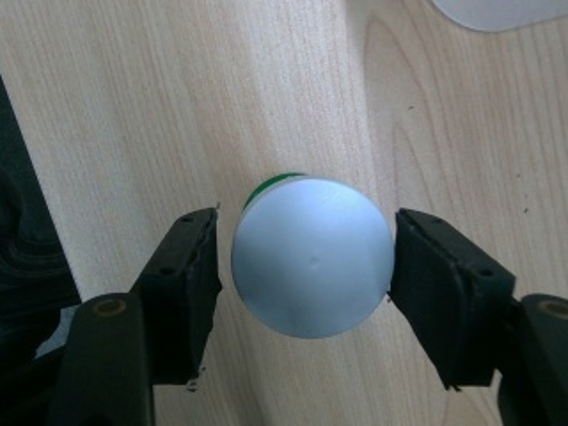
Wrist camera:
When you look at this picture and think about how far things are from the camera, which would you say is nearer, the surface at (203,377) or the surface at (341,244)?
The surface at (341,244)
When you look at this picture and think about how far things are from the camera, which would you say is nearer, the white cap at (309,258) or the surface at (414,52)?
The white cap at (309,258)
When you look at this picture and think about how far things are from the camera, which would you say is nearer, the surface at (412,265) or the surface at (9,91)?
The surface at (412,265)
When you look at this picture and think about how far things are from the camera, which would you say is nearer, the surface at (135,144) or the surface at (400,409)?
The surface at (135,144)
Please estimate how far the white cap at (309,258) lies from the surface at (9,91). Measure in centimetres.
12.7cm
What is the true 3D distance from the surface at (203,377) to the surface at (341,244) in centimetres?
10.0cm
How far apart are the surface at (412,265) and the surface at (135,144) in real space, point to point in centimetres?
10.4cm
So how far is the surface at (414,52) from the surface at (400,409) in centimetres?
14.1cm
